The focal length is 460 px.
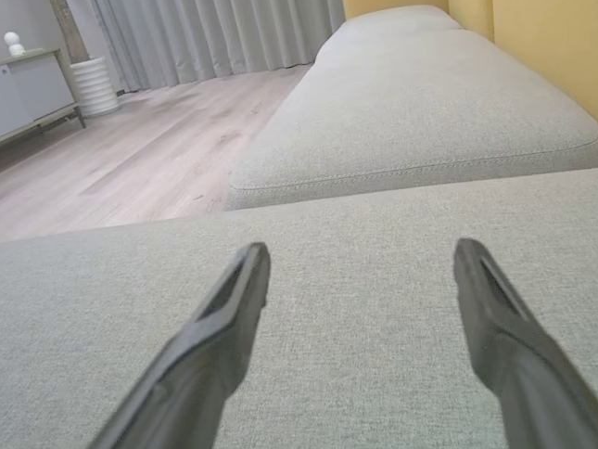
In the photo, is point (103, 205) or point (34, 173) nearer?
point (103, 205)

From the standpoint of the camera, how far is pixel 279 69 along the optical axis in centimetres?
379.4

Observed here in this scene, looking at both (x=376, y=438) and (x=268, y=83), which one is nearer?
(x=376, y=438)

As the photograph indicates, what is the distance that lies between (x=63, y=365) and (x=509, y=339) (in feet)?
0.964

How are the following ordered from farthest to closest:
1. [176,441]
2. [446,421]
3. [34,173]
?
1. [34,173]
2. [446,421]
3. [176,441]

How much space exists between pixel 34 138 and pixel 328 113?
2.995 metres

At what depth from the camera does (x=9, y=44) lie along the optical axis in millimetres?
2905

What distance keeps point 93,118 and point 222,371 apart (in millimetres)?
3732

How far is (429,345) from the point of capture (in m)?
0.240

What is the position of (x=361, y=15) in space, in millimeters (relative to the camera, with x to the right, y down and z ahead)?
(373, -1258, 2688)

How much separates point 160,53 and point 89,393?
4.136 meters

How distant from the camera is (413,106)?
0.688 meters

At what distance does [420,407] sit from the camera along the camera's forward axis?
0.210 meters

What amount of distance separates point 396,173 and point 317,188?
10.6 cm

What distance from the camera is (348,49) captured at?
4.654ft

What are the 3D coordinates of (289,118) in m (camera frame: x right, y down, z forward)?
(-0.015, -0.190, 0.821)

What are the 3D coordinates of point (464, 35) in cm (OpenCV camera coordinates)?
(48.3, -55.6, 127.9)

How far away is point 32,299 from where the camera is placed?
38.5 centimetres

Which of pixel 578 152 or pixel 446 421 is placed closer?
pixel 446 421

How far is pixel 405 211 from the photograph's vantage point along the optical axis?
38.5 centimetres

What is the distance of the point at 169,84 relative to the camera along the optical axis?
13.403 ft

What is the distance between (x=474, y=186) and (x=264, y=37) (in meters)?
3.636

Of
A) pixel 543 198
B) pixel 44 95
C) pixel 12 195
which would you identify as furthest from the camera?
pixel 44 95
